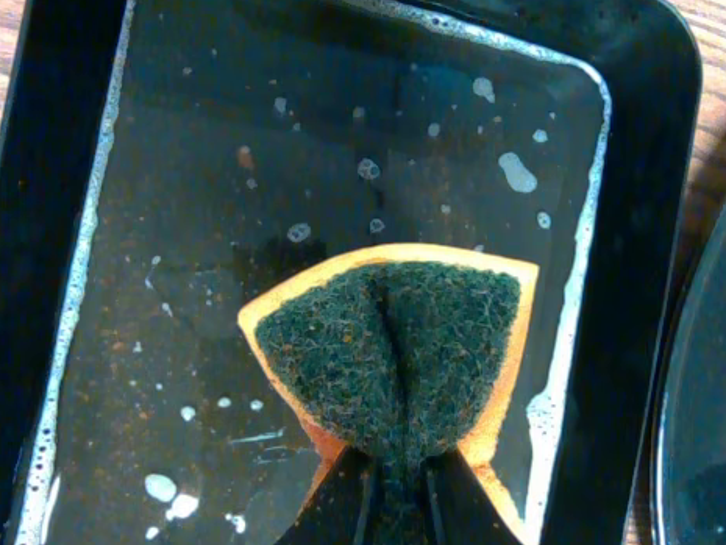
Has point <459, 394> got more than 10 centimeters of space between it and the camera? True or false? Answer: false
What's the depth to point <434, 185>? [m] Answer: roughly 0.179 meters
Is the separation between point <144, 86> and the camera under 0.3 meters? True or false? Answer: true
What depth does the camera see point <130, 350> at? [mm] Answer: roughly 163 millimeters
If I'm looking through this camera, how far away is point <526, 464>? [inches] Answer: roughly 7.3 inches
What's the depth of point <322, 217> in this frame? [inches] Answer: roughly 6.8 inches
